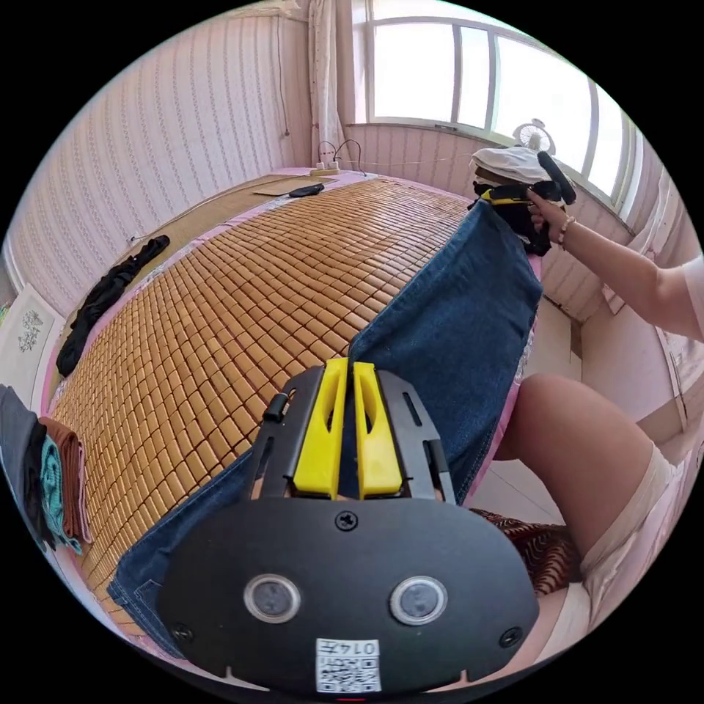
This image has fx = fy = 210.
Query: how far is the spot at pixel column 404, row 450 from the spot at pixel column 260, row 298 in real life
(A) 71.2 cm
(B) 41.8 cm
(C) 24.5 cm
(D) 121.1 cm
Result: (B) 41.8 cm
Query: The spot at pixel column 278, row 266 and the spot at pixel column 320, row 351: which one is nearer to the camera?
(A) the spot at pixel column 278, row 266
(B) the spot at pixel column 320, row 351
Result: (B) the spot at pixel column 320, row 351
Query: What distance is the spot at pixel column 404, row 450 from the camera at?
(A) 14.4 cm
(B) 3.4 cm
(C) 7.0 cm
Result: (C) 7.0 cm
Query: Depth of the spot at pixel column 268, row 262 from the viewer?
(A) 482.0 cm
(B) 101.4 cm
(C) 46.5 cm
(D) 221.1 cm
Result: (C) 46.5 cm
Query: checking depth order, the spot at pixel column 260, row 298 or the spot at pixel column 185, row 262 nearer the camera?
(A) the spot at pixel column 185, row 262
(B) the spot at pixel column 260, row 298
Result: (B) the spot at pixel column 260, row 298
